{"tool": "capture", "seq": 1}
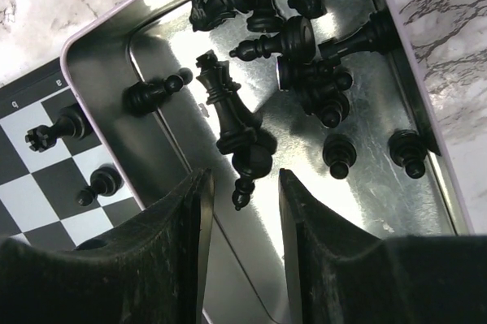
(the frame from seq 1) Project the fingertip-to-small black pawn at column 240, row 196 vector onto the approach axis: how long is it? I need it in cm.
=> 0.9
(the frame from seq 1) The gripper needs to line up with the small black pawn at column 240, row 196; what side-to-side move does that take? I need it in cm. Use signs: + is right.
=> -0.3
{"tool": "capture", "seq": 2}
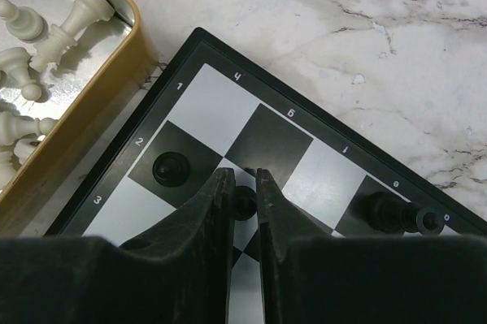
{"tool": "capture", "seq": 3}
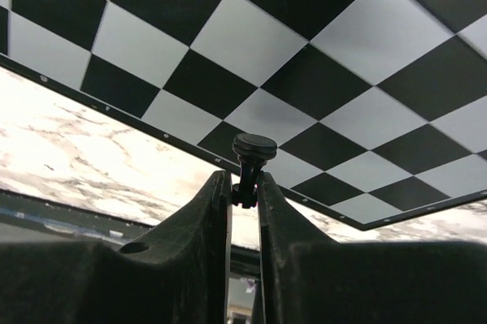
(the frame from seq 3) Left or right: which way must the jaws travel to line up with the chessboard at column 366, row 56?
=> right
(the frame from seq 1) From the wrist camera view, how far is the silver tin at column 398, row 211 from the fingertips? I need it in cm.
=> 8.2
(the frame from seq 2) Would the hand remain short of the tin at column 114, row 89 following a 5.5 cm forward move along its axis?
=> No
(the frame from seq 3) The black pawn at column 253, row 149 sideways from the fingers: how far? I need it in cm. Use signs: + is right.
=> +0.4
